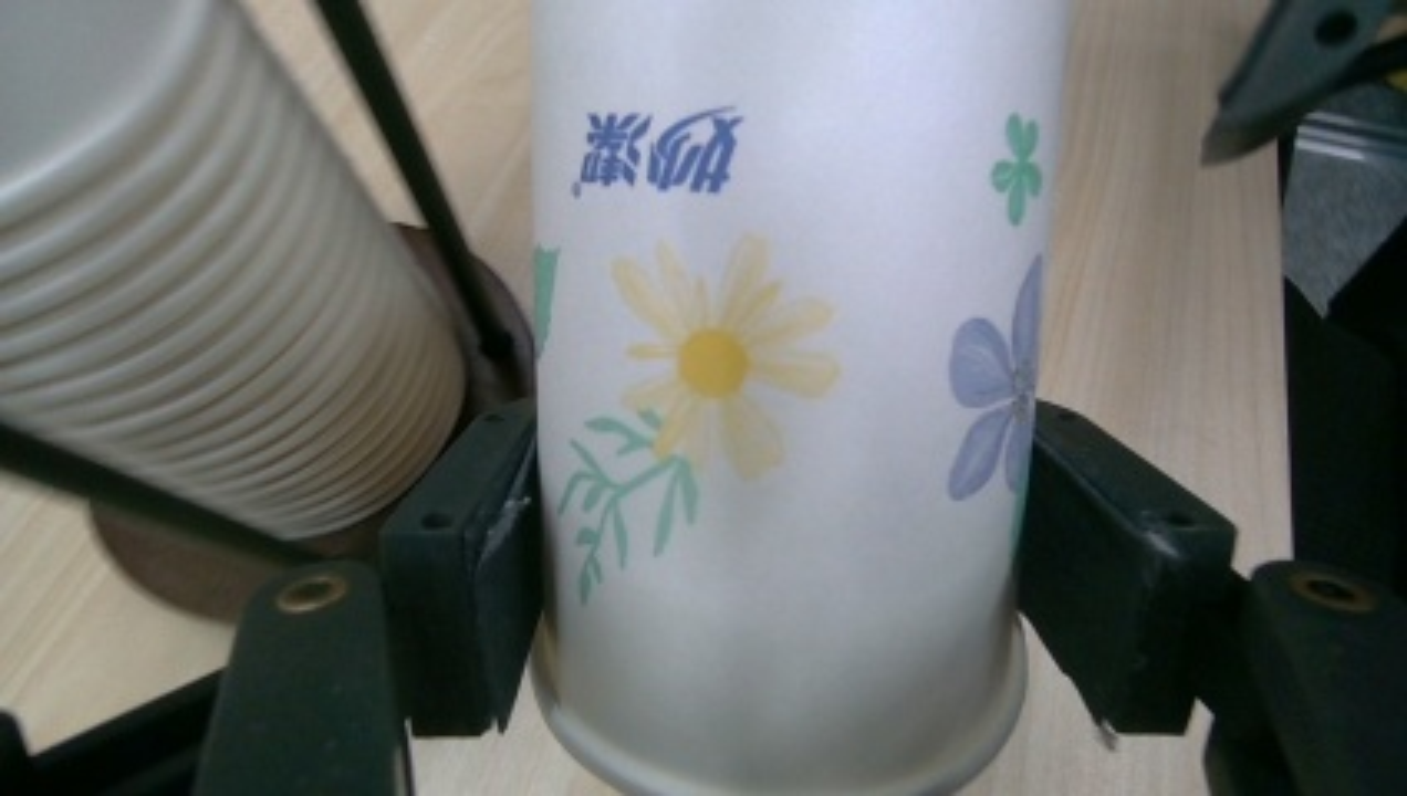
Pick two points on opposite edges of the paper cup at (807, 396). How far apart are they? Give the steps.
Physical span: about 4.4 cm
Edges: (539, 396), (1033, 396)
Apparent span = 1033 - 539 = 494 px
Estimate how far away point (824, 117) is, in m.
0.051
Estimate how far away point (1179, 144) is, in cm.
22.9
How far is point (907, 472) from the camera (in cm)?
5.7
